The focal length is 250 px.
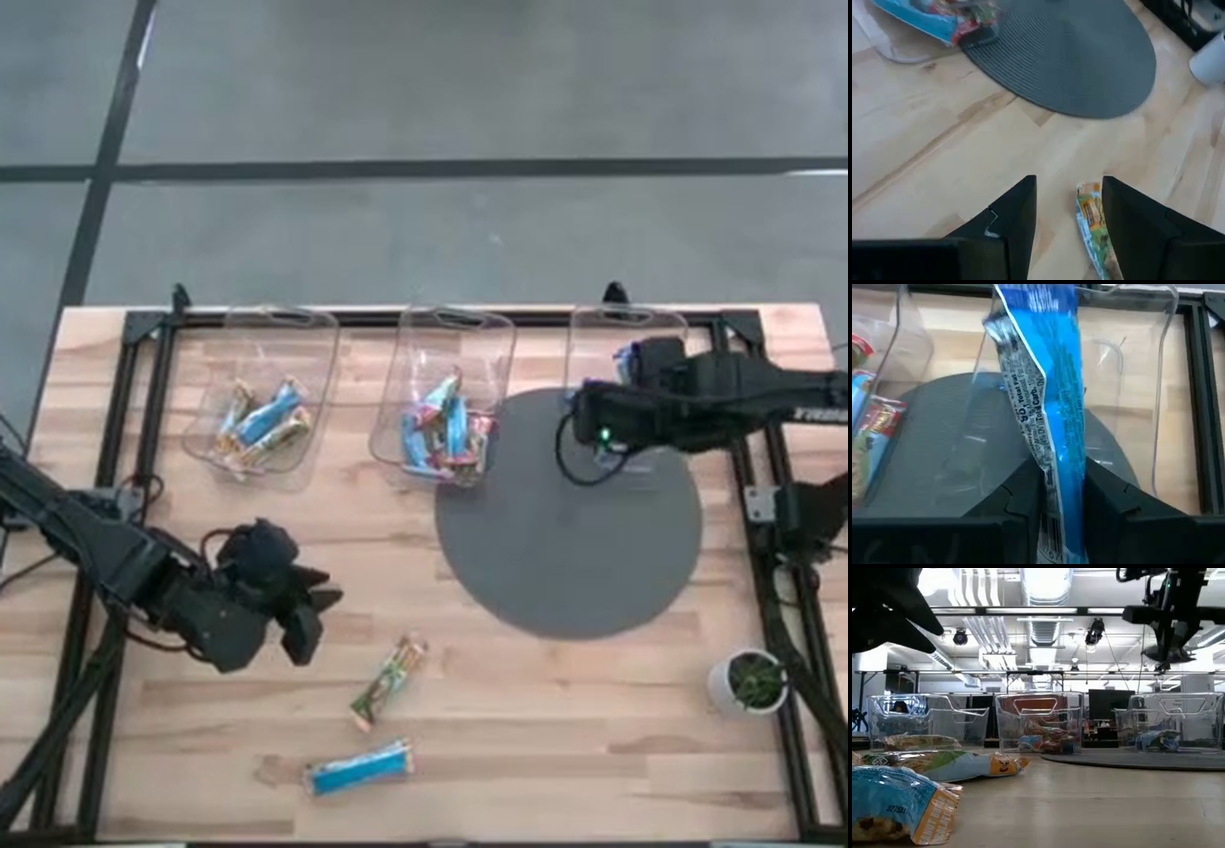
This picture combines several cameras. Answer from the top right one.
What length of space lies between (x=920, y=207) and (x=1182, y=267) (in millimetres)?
206

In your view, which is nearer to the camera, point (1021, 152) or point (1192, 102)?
point (1021, 152)

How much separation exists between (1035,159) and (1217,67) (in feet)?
1.366

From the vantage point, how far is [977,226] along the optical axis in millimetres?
64

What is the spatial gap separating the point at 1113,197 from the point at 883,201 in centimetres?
19.1

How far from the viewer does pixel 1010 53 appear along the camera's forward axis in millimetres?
325

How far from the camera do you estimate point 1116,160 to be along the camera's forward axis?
0.313 metres

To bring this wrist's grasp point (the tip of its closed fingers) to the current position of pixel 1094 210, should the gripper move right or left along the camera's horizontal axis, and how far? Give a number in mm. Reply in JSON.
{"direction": "right", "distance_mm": 43}

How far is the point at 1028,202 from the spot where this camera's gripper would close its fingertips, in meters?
0.032

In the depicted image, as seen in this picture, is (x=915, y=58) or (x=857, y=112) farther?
(x=915, y=58)

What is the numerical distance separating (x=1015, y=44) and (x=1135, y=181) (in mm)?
236

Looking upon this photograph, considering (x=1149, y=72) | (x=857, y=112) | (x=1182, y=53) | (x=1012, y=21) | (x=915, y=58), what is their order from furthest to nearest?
1. (x=1182, y=53)
2. (x=1149, y=72)
3. (x=1012, y=21)
4. (x=915, y=58)
5. (x=857, y=112)

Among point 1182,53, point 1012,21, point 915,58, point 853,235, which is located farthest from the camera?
point 1182,53

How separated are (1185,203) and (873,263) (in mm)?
369

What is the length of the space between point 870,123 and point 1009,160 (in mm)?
128

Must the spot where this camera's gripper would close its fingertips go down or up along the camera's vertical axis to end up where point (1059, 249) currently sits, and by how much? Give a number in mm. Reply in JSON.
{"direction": "down", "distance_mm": 84}

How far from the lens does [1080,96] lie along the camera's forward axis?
33.8cm

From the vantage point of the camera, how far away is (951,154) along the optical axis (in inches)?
9.44

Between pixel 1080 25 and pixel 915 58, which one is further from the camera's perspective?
pixel 1080 25

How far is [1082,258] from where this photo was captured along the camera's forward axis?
0.241m

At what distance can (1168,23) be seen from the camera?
53.6 centimetres

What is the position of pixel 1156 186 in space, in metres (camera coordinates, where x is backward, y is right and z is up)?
(-0.319, 0.152, -0.060)

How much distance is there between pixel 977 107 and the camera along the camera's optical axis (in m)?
0.273

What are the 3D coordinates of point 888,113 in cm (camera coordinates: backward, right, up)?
(-23.5, -13.8, 2.4)

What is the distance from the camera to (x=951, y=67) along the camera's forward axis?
0.932 feet

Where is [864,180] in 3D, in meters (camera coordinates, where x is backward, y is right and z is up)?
(-0.205, -0.139, -0.032)

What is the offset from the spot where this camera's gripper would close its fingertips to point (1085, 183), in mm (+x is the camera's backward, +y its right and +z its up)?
(-157, 36, -27)
